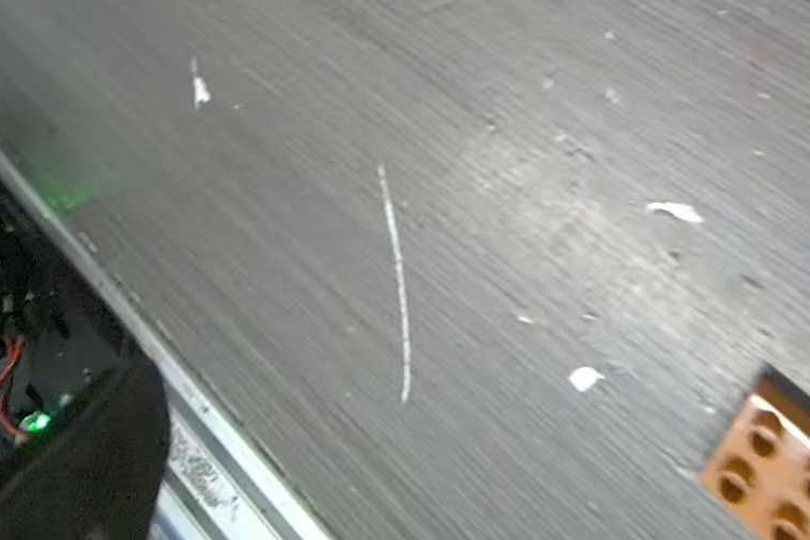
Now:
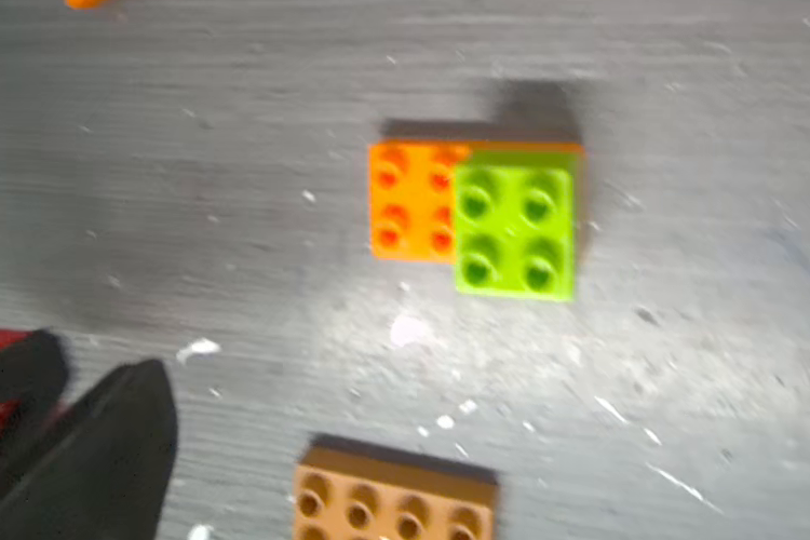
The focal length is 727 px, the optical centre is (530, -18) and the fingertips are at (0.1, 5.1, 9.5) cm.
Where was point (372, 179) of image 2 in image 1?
out of view
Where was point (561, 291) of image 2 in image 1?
out of view
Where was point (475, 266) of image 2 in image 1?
out of view
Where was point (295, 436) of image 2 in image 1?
[747, 358]
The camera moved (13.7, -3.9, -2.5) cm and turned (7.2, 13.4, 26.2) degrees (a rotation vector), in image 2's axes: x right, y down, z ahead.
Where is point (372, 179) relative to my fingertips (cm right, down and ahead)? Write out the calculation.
Match in image 1: out of view, so can't triangulate
Depth by eye ~ 21.5 cm
Right of the camera ~ -4.7 cm
Down from the camera ~ 5.4 cm
From the fingertips = (right, down, depth) - fingertips = (-4.7, 5.4, 21.5) - (0.1, 5.1, 9.5) = (-4.8, 0.3, 12.0) cm
Is that point where the fingertips would close? no
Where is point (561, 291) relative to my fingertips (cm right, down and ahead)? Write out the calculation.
Match in image 1: out of view, so can't triangulate
Depth by eye ~ 18.4 cm
Right of the camera ~ 0.8 cm
Down from the camera ~ 7.3 cm
From the fingertips = (right, down, depth) - fingertips = (0.8, 7.3, 18.4) - (0.1, 5.1, 9.5) = (0.7, 2.2, 8.9) cm
Is that point where the fingertips would close? no
